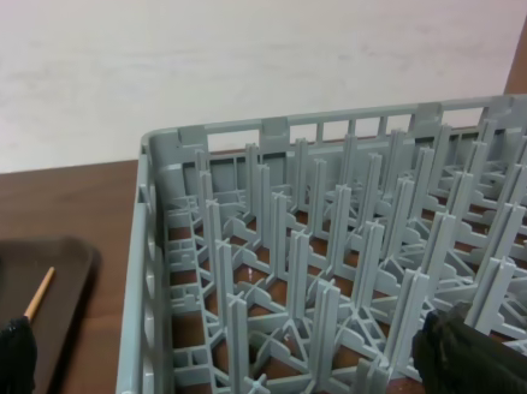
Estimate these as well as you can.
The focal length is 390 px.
If someone blew on the stick located at <49, 273> from the side facing away from the middle of the photo, which way would it drift in the image, right or left?

right

Which side of the stick located at <49, 273> do I put my fingers on to slide it farther from the gripper, left or right, in the camera view?

right

